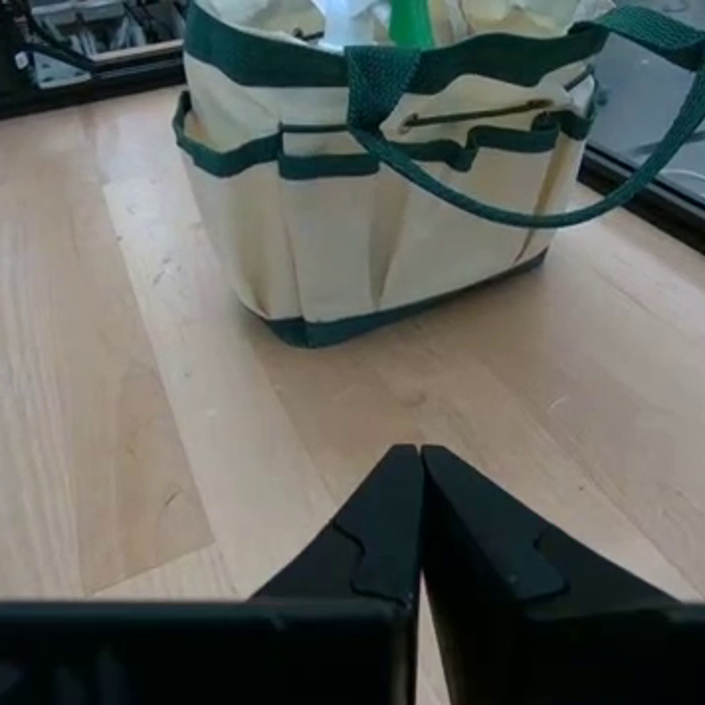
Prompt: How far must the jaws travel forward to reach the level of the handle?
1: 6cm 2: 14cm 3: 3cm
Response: 2

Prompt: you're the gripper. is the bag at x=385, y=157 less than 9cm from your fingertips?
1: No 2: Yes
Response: 1

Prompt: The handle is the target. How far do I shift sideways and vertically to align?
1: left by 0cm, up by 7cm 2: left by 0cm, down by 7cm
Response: 1

